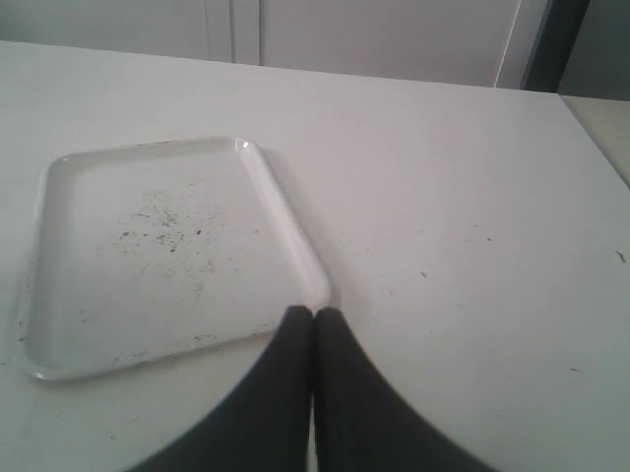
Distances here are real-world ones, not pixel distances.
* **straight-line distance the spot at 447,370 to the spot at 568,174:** 29 centimeters
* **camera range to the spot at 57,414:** 27 centimeters
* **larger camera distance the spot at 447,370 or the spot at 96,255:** The spot at 96,255
